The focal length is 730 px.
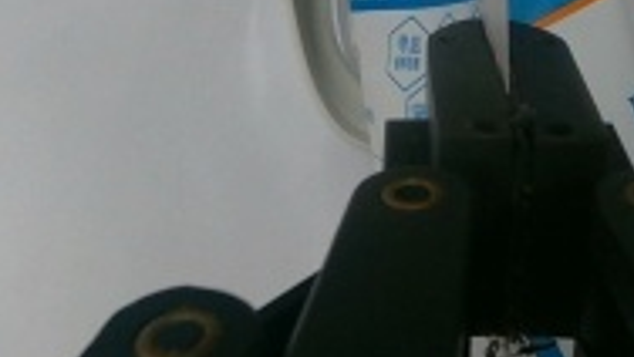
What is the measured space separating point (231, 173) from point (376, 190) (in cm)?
20.5

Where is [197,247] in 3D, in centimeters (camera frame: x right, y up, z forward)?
(-4.3, -2.5, 28.7)

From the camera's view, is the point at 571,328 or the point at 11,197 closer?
the point at 571,328

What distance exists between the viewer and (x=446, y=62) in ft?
0.36

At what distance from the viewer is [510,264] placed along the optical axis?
0.09 meters

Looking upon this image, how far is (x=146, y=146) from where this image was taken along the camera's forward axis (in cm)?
28.5

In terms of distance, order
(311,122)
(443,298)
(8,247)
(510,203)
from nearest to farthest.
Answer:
(443,298) → (510,203) → (311,122) → (8,247)

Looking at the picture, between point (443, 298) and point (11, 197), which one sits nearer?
point (443, 298)

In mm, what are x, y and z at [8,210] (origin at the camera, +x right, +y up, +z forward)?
(-112, -11, 295)

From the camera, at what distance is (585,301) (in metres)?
0.09

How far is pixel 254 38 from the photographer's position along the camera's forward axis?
27.4 centimetres

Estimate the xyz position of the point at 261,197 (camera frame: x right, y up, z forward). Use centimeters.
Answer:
(-1.9, -0.6, 28.1)

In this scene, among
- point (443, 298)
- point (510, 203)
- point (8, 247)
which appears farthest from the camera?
point (8, 247)

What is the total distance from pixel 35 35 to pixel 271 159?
3.86 inches

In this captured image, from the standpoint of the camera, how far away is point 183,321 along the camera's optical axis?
2.67 inches

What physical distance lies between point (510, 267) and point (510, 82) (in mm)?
27

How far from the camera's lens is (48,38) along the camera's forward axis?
28.5 cm

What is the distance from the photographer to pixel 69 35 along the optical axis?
284 mm

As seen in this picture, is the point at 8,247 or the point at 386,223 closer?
the point at 386,223

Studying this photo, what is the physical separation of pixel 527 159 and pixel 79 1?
0.23m

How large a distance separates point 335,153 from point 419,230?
0.665ft

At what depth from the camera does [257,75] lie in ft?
0.91
